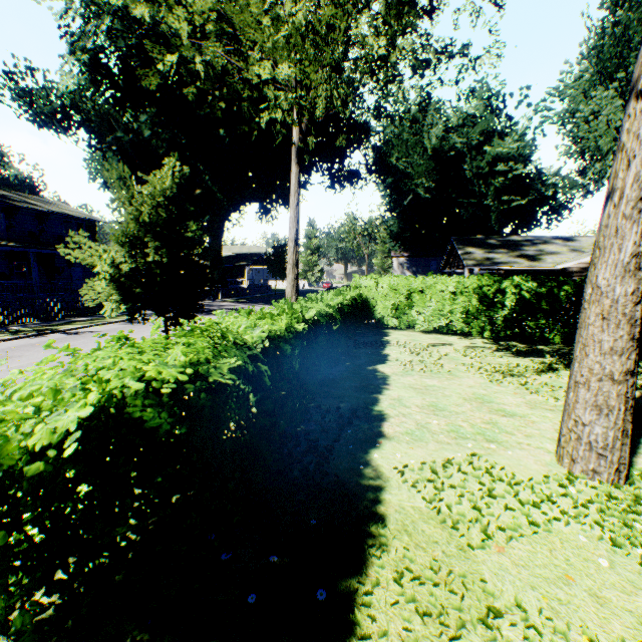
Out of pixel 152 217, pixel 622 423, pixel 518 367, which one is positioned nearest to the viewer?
pixel 622 423

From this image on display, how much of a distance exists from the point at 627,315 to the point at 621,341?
1.18 feet

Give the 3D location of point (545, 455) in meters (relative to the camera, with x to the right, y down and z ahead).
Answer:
(3.71, 2.23, 5.31)

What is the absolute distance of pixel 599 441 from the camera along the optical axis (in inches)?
180

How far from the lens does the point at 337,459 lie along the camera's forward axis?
200 inches

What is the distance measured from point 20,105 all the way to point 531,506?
36576 mm

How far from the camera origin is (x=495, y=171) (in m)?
38.8

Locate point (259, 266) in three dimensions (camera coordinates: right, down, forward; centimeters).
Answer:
(-1178, -1044, 6131)

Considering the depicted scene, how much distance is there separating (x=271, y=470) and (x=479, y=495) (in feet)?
9.34

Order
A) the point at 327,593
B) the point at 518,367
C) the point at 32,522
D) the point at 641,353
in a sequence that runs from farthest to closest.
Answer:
the point at 641,353 > the point at 518,367 > the point at 327,593 > the point at 32,522

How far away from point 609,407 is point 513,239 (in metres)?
20.7

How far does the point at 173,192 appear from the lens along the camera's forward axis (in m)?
7.09

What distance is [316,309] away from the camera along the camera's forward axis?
7.43m

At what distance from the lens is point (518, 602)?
286cm

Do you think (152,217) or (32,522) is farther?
(152,217)

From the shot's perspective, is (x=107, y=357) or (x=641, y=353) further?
(x=641, y=353)

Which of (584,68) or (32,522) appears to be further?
(584,68)

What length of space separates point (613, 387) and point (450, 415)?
9.49ft

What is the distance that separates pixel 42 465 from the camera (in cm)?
154

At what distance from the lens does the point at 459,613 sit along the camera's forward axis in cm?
279

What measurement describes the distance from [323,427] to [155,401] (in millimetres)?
4338

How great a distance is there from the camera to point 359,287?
17.9 metres

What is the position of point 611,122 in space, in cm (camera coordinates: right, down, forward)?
(1932, -1318, 2136)
